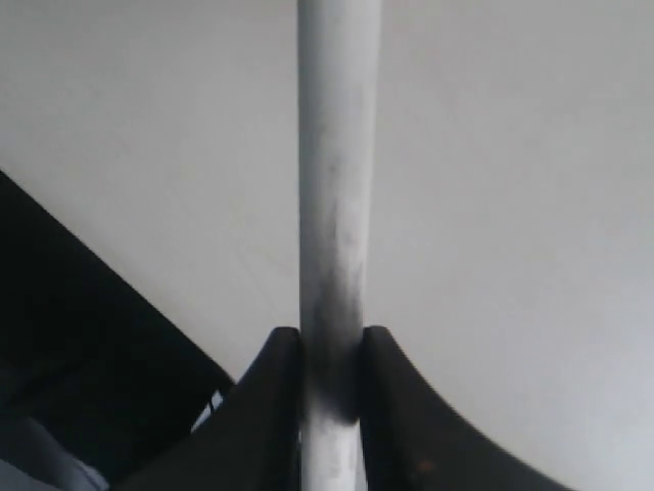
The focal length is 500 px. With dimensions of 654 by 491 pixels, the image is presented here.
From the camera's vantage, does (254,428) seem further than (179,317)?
No

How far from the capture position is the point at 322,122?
0.288 ft

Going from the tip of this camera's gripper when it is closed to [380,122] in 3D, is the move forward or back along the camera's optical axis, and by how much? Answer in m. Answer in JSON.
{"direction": "forward", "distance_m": 0.126}

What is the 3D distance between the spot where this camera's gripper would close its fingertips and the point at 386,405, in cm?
3.9

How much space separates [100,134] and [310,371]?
21.7 cm

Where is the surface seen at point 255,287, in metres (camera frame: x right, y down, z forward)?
(-0.040, 0.035, 0.287)

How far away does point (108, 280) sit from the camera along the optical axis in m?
0.325

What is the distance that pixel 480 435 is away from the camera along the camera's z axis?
7.5 centimetres

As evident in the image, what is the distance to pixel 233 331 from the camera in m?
0.297

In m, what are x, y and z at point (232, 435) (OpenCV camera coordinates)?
(-0.013, 0.030, 0.073)

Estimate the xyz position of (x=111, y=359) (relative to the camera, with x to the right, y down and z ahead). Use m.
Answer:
(-0.172, 0.107, 0.408)

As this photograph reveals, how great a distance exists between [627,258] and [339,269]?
21.0 cm

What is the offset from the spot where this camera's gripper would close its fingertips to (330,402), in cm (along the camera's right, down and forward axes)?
(-0.1, 0.4, -1.2)

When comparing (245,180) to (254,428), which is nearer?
(254,428)

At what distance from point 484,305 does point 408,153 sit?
9.1 centimetres

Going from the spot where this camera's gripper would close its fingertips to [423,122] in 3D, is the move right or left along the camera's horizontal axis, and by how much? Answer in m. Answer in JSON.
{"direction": "right", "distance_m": 0.045}

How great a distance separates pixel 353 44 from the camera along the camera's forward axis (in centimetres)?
8.4

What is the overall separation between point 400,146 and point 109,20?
0.509 feet

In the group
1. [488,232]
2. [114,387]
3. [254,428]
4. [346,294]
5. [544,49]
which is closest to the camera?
[254,428]

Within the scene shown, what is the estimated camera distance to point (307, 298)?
0.335ft

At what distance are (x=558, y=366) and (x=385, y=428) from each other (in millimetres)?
229

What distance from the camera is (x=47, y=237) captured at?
30.0cm

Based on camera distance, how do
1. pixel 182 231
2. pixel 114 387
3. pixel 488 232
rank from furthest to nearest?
pixel 114 387
pixel 182 231
pixel 488 232

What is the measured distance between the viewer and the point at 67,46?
257mm

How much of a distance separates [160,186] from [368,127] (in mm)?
210

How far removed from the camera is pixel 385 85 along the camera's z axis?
24.0cm

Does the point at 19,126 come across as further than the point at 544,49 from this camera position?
Yes
